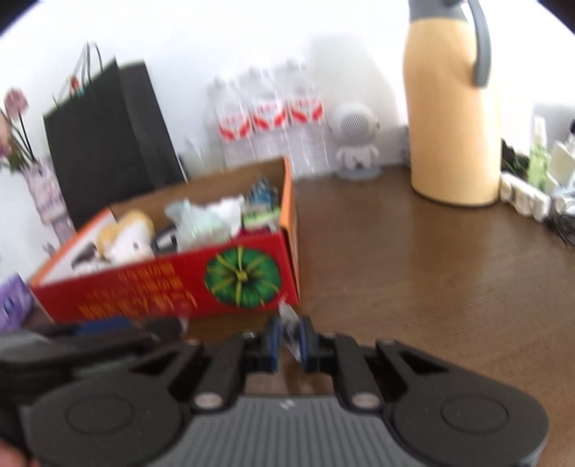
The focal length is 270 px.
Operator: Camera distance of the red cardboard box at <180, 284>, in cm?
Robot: 19.5 cm
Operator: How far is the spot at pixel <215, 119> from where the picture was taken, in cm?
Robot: 43.5 cm
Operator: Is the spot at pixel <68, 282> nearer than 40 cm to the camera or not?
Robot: Yes
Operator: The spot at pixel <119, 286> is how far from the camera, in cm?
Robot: 19.6 cm
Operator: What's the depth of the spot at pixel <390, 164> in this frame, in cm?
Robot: 46.7 cm
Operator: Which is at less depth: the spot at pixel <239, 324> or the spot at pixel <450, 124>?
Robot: The spot at pixel <239, 324>
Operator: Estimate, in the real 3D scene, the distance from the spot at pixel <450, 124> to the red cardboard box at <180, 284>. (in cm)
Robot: 33.1 cm
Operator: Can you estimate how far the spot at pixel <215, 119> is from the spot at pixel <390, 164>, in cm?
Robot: 34.3 cm
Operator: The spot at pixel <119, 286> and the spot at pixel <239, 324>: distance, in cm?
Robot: 11.2 cm
